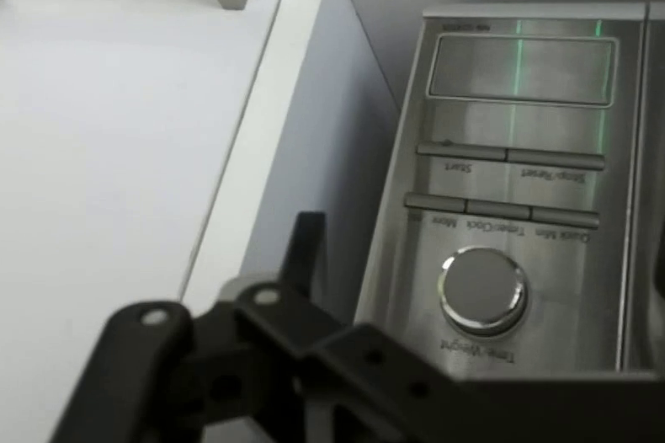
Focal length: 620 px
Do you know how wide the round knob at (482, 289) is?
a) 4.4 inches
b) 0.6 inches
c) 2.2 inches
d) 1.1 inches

d

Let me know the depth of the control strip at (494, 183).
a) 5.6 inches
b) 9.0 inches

b

